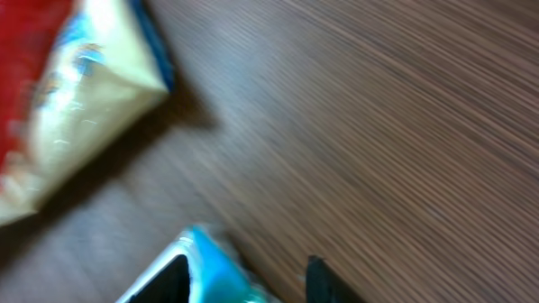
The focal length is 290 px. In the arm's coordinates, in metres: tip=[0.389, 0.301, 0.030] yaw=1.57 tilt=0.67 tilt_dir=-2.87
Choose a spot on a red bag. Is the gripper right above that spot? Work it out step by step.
Red bag: pixel (13, 26)
Going straight down, the gripper lands at: (266, 255)
Error right in the image ≈ -0.115 m
Error up in the image ≈ 0.106 m
Image right, in the arm's axes = (cos(yaw), sin(yaw)) = (cos(1.57), sin(1.57)) = (0.001, 1.000)
Image up, in the arm's axes = (-sin(yaw), cos(yaw)) = (-1.000, 0.001)
Move = error right × image right + error up × image up = -0.115 × (0.001, 1.000) + 0.106 × (-1.000, 0.001) = (-0.106, -0.115) m
New position = tip + move = (0.389, 0.301) + (-0.106, -0.115) = (0.283, 0.186) m
Distance to move = √((-0.106)² + (-0.115)²) = 0.156 m
Lined up (within 0.02 m)? 0.156 ≥ 0.02, so no
